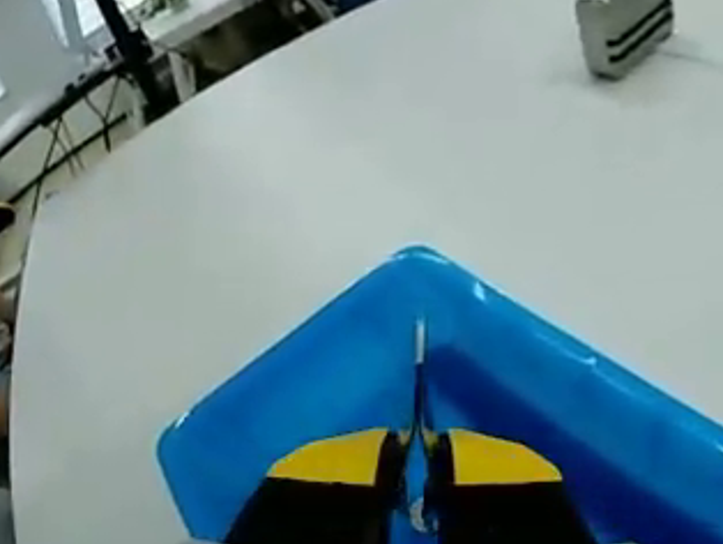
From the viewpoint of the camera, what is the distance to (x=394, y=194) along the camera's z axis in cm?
29.7

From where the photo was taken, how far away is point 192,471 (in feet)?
0.472

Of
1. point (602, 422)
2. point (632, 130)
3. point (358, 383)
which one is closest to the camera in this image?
point (602, 422)

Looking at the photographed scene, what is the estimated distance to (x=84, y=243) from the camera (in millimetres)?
429

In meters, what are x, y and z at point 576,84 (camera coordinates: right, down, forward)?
(0.159, -0.137, 0.316)

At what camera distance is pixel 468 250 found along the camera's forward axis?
0.241 meters

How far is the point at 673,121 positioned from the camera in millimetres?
247

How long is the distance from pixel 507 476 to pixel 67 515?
0.238 metres

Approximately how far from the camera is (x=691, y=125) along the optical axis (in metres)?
0.238

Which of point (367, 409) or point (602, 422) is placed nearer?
point (602, 422)

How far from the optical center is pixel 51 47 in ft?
9.986

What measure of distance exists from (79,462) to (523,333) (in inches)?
9.58

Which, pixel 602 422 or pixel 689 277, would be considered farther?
pixel 689 277

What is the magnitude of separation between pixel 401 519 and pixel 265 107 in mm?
447

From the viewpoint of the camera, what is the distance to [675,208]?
0.667 ft

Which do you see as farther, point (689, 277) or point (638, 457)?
point (689, 277)

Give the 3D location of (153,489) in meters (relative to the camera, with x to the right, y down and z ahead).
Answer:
(-0.100, 0.106, 0.202)

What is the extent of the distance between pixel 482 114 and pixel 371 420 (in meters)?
0.239

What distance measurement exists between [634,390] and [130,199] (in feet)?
1.568

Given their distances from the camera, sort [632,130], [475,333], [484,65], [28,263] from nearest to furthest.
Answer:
[475,333], [632,130], [484,65], [28,263]

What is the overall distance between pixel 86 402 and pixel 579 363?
274 millimetres

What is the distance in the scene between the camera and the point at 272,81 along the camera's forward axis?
21.97 inches

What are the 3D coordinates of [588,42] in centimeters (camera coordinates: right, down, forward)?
(16.2, -16.1, 29.4)
